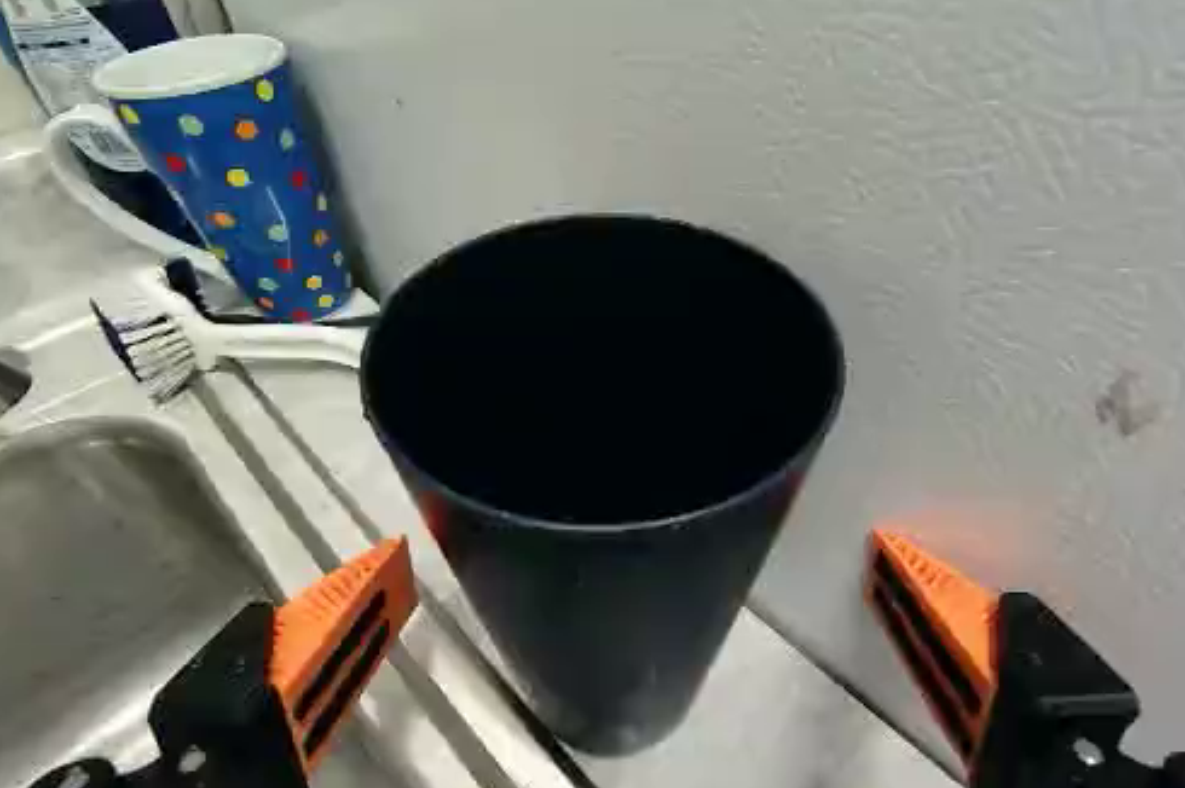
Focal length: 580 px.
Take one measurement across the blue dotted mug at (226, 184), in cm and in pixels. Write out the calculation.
Actual size ≈ 12.2 cm
Edge pixels: (104, 221), (313, 158)
Apparent size = √((313 − 104)² + (221 − 158)²) = 218 px
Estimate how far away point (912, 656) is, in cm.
15.2
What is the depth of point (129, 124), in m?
0.269
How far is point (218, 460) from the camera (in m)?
0.298
